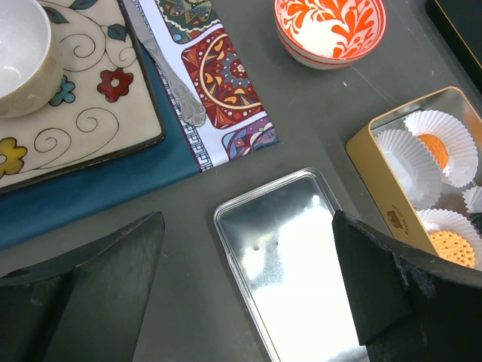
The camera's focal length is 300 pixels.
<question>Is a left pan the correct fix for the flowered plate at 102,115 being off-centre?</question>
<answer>yes</answer>
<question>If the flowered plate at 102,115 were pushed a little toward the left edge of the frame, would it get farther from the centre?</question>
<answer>yes</answer>
